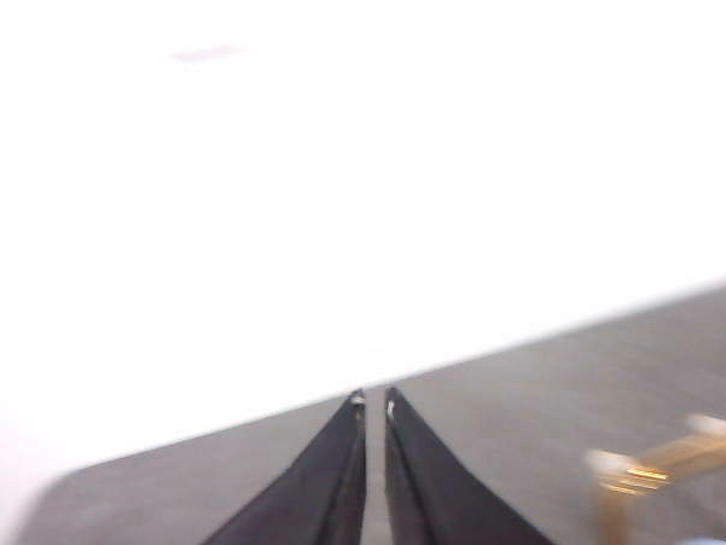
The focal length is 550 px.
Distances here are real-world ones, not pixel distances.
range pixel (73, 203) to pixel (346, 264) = 0.332 meters
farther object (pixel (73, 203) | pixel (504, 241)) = pixel (504, 241)
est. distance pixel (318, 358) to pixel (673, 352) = 0.478 meters
